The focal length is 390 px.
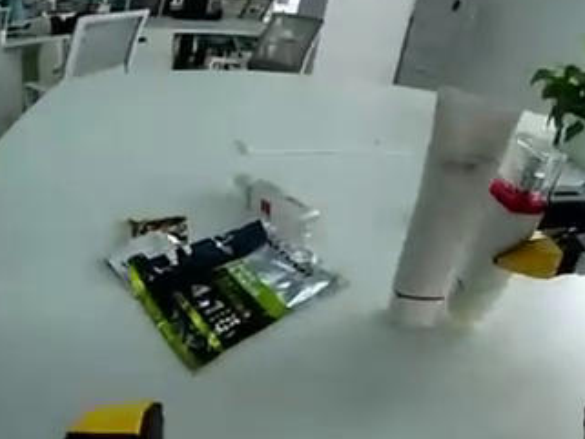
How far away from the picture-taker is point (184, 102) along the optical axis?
73.4 centimetres

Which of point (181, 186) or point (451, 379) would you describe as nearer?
point (451, 379)

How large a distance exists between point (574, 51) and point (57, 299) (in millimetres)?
3001

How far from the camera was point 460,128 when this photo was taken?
0.209 metres

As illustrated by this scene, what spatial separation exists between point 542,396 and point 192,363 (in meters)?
0.262

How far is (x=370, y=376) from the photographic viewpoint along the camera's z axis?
0.809 ft

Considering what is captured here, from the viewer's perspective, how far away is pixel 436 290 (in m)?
0.268

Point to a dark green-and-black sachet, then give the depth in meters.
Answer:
(223, 283), 0.308 meters

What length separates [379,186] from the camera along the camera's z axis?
502 millimetres

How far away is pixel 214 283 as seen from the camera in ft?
1.007

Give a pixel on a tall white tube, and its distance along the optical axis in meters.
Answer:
[449,204], 0.232 meters

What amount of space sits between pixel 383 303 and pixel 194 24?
2.676m

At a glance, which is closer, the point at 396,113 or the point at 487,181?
the point at 487,181

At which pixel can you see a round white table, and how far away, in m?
(336, 401), 0.229 m

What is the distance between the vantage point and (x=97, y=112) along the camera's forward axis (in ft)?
2.163

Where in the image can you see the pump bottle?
(509, 237)

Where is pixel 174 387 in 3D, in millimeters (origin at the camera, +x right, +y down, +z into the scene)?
(-82, 106, 226)

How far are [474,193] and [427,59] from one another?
3.645m

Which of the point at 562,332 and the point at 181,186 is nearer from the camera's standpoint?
the point at 562,332

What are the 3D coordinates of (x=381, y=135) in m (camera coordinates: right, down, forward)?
(0.163, -0.158, 0.694)

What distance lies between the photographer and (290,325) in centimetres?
28.4
